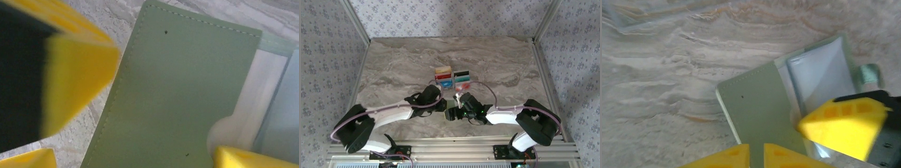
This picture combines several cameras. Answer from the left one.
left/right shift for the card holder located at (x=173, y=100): right by 2.0 centimeters
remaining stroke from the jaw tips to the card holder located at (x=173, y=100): 1.8 centimeters
